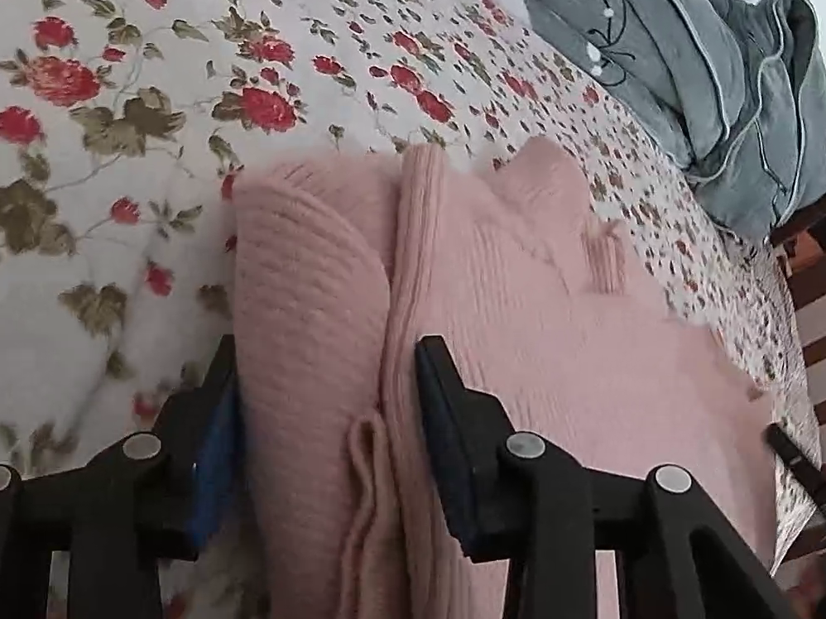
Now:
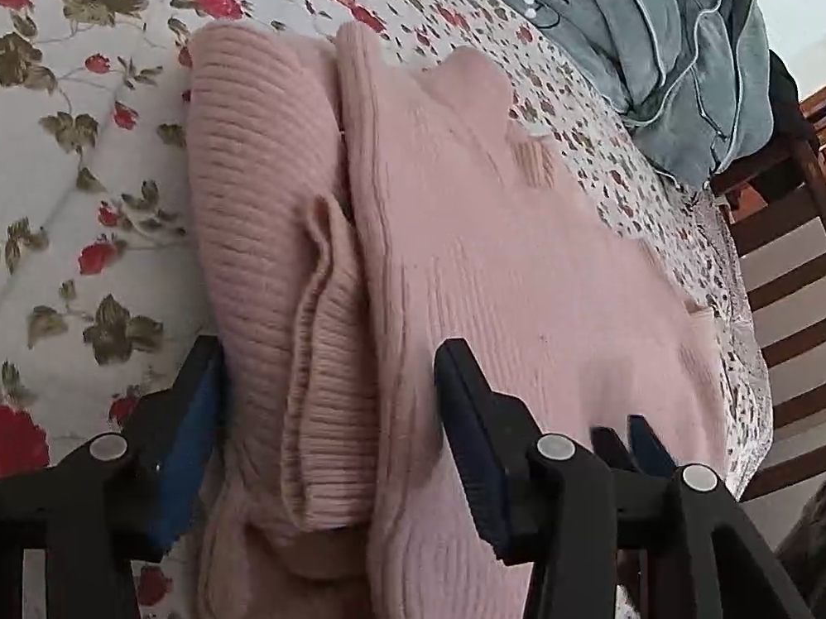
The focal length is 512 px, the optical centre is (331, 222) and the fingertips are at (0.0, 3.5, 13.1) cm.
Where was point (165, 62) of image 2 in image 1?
[205, 199]
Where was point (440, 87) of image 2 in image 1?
[511, 190]
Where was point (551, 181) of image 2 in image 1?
[623, 282]
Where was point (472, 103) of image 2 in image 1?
[543, 204]
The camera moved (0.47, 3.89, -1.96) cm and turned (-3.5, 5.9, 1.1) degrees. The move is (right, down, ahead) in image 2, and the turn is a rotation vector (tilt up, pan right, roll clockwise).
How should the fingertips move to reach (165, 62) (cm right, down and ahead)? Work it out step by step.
Match in image 1: (205, 199)
Lens distortion: too large to triangulate
Depth ≈ 15.7 cm
Right of the camera ≈ -5.5 cm
Down from the camera ≈ -5.3 cm
Offset = (right, down, depth) - fingertips = (-5.5, -5.3, 15.7) - (0.0, 3.5, 13.1) = (-5.5, -8.8, 2.6) cm
If I closed now, would that point be between the fingertips? no
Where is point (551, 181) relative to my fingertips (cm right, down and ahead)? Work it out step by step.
Match in image 1: (623, 282)
Lens distortion: too large to triangulate
Depth ≈ 29.1 cm
Right of the camera ≈ 13.4 cm
Down from the camera ≈ -2.5 cm
Offset = (right, down, depth) - fingertips = (13.4, -2.5, 29.1) - (0.0, 3.5, 13.1) = (13.4, -6.0, 16.0) cm
If I closed now, would that point be between the fingertips? no
